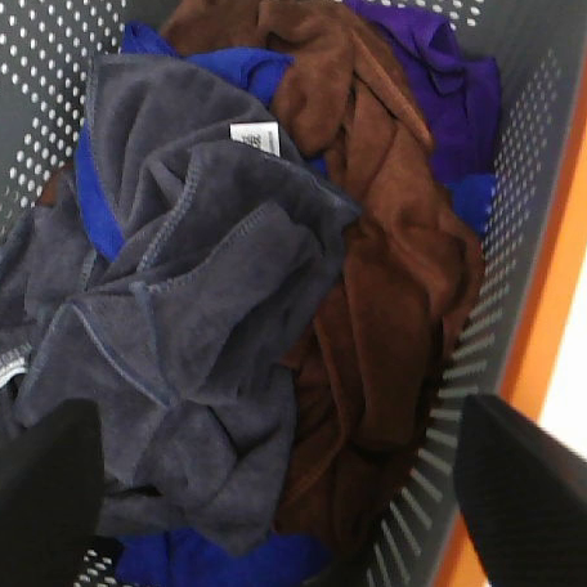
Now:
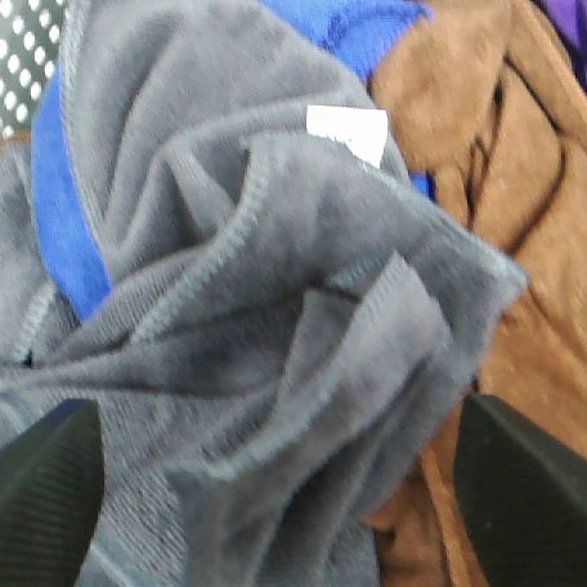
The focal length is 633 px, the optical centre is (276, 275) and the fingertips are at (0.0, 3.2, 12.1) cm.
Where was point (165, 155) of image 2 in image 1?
[146, 163]
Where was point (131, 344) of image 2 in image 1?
[137, 271]
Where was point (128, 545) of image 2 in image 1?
[141, 370]
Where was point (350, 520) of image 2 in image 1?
[272, 358]
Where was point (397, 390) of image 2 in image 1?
[282, 277]
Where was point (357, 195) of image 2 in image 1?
[262, 172]
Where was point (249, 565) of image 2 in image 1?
[202, 370]
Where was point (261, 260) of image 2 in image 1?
[204, 215]
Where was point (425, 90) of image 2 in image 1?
[303, 105]
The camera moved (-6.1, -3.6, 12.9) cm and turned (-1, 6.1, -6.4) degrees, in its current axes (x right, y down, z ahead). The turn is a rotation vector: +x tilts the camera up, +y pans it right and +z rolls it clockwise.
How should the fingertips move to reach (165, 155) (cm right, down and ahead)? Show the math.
Same point in image 1: (146, 163)
Lens distortion: small
Without the rotation = (146, 163) rotated by (1, -6.1, 6.4) degrees = (88, 130)
Shift in x = 88 - 165 = -77 px
Pixels from centre = 88 - 276 = -188 px
Depth = (focal length × move right - pixels from centre × move ahead) / shift = (633 × (-6.1) - (-188) × 12.9) / (-77) = (-3861.3 - (-2425.2)) / (-77) = -1436.1 / (-77) = 18.7 cm
Right of the camera = (x - centre x) × depth / focal length = (165 - 276) × 18.7 / 633 = -3.3 cm
Down from the camera = (y - centre y) × depth / focal length = (155 - 275) × 18.7 / 633 = -3.5 cm
Offset = (right, down, depth) - fingertips = (-3.3, -3.5, 18.7) - (0.0, 3.2, 12.1) = (-3.3, -6.7, 6.6) cm
Is that point where the fingertips would close? no
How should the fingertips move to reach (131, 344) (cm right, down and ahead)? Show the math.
Same point in image 1: (137, 271)
Lens distortion: small
Without the rotation = (137, 271) rotated by (1, -6.1, 6.4) degrees = (66, 240)
Shift in y = 240 - 344 = -104 px
Pixels from centre = 240 - 275 = -35 px
Depth = (focal length × move down - pixels from centre × move ahead) / shift = (633 × (-3.6) - (-35) × 12.9) / (-104) = (-2278.8 - (-451.5)) / (-104) = -1827.3 / (-104) = 17.6 cm
Right of the camera = (x - centre x) × depth / focal length = (131 - 276) × 17.6 / 633 = -4.0 cm
Down from the camera = (y - centre y) × depth / focal length = (344 - 275) × 17.6 / 633 = 1.9 cm
Offset = (right, down, depth) - fingertips = (-4.0, 1.9, 17.6) - (0.0, 3.2, 12.1) = (-4.0, -1.3, 5.5) cm
Is that point where the fingertips would close? no
